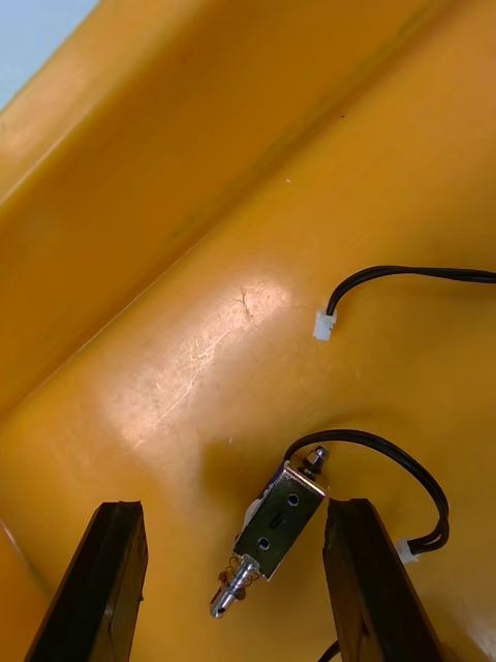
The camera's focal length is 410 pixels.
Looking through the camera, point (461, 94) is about 11.7 cm away.
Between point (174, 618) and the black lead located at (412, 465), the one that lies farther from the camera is point (174, 618).
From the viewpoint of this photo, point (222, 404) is 13.3 cm away.
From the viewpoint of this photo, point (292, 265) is 12.8 cm away.
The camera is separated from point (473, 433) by 11.5 cm.
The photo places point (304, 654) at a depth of 12.5 cm.
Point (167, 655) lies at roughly 13.6 cm from the camera.
